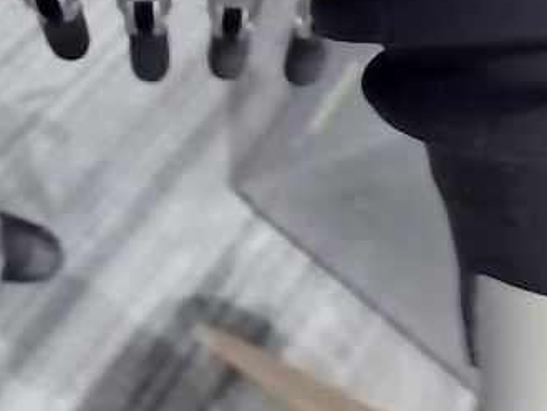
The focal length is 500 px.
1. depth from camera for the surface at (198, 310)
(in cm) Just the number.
59.5
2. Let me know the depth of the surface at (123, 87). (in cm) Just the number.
58.6
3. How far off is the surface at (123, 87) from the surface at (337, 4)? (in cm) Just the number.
56.3
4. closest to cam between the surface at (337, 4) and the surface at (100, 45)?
surface at (337, 4)
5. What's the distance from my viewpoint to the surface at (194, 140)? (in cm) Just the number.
61.8
